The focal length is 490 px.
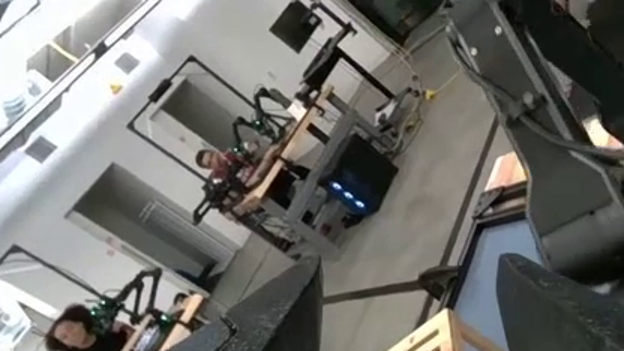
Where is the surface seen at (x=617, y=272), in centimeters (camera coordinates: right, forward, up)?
(18.2, 26.9, -5.8)

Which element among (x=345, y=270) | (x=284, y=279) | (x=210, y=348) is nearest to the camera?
(x=210, y=348)

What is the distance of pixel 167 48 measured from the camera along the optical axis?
4.047 metres

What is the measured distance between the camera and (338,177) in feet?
11.011

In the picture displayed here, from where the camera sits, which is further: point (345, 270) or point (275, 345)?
point (345, 270)

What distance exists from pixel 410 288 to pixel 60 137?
9.810ft

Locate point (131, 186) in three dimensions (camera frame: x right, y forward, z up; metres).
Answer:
(-1.430, 4.048, -0.094)

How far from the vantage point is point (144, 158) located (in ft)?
13.271

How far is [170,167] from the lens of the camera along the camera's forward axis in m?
4.075

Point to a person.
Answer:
[74, 330]

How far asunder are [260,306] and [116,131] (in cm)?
423.4

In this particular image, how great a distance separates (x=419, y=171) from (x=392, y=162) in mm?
409

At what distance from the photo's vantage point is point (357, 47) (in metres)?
4.285

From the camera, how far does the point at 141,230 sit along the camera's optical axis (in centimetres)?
407.0

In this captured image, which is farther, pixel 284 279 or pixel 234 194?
pixel 234 194

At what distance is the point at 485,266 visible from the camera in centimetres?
80.9

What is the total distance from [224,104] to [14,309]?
2168 millimetres

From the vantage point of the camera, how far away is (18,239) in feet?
12.703
